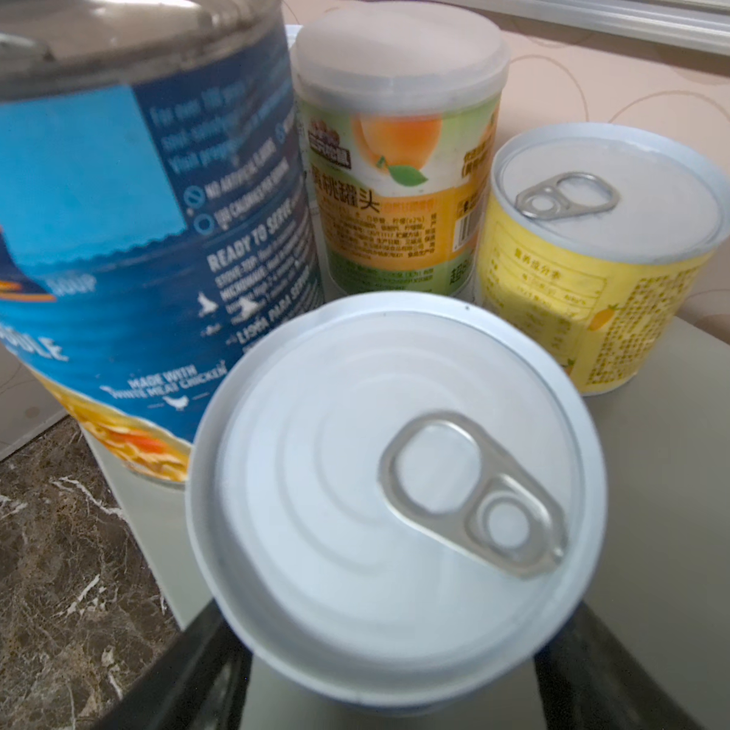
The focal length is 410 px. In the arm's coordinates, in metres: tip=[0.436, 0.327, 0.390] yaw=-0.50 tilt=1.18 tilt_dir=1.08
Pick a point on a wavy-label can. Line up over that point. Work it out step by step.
Wavy-label can: pixel (392, 494)
Spot straight below the gripper: (390, 593)
Gap right in the image ≈ 0.001 m
Gap up in the image ≈ 0.005 m
Image right, in the arm's axes = (cos(yaw), sin(yaw)) = (cos(-0.50), sin(-0.50)) = (0.878, -0.479)
Image up, in the arm's axes = (-sin(yaw), cos(yaw)) = (0.479, 0.878)
Move = gap right × image right + gap up × image up = 0.001 × (0.878, -0.479) + 0.005 × (0.479, 0.878) = (0.003, 0.004) m
Target = tip + move = (0.436, 0.327) + (0.003, 0.004) = (0.439, 0.331) m
Distance to move = √(0.003² + 0.004²) = 0.005 m
Lined up before moving (within 0.02 m)? 0.005 < 0.02, so yes
